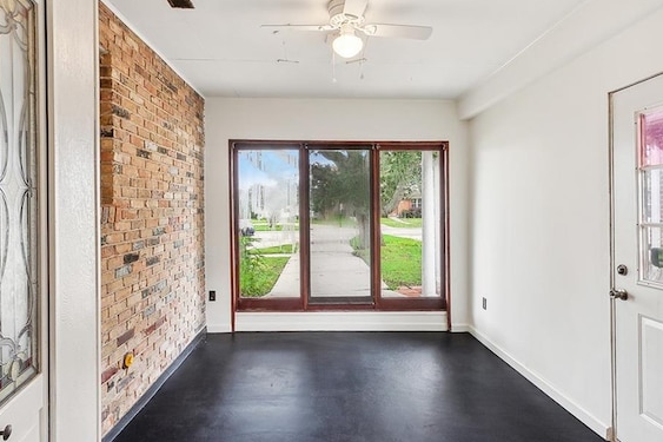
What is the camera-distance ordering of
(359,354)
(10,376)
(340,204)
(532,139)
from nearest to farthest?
(10,376) → (532,139) → (359,354) → (340,204)

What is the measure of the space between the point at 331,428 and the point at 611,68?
108 inches

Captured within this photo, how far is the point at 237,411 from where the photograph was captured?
262 cm

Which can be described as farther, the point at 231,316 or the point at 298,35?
the point at 231,316

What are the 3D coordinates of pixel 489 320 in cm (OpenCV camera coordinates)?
(158, 99, 385)

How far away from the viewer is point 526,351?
125 inches

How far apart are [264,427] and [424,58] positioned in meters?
2.94

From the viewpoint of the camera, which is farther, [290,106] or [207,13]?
[290,106]

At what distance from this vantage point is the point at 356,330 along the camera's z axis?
4.28 meters

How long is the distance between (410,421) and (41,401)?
2.10 meters

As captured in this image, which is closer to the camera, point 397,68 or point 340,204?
point 397,68

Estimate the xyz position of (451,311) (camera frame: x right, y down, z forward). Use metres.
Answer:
(1.35, 1.02, 4.33)

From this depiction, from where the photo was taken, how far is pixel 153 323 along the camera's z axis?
2892mm

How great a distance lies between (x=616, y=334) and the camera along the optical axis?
225cm

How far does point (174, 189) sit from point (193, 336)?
153 centimetres

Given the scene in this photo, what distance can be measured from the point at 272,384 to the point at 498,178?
272 cm

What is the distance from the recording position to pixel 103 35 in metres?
2.19

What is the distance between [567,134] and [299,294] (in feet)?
9.84

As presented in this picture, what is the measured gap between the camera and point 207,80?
3.56m

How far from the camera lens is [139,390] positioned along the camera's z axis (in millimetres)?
2680

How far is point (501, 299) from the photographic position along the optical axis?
361cm

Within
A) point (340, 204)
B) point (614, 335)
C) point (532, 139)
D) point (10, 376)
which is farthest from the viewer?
point (340, 204)

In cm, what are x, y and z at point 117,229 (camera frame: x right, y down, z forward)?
(-133, 5, 235)
